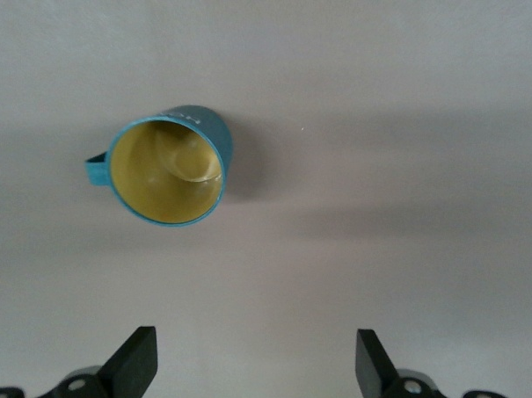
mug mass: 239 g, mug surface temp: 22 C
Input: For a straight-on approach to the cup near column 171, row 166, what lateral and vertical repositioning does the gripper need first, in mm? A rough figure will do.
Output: Left by 96 mm and up by 84 mm.
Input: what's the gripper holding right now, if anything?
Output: Nothing, the jaws are open and empty.
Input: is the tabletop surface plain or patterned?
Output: mostly plain
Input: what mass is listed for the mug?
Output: 239 g
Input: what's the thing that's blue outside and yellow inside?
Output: It's a mug with a handle.
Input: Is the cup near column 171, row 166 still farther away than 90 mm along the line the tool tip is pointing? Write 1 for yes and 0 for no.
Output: 1
